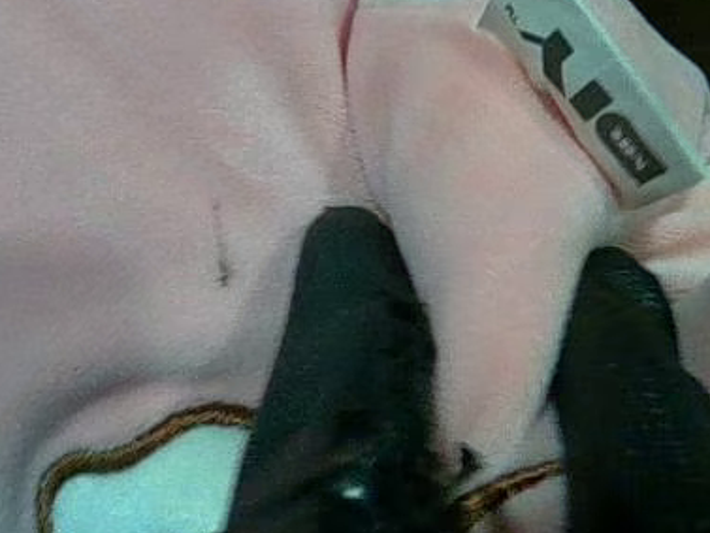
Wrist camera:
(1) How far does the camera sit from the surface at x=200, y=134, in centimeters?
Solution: Approximately 10 cm.
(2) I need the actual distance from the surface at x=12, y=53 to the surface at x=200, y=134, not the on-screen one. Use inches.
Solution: Approximately 1 in.
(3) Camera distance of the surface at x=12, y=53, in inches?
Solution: Approximately 4 in.
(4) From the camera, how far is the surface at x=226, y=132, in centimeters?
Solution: Approximately 10 cm.
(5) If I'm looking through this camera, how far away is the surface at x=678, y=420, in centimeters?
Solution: Approximately 6 cm.
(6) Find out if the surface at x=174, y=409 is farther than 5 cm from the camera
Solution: Yes.
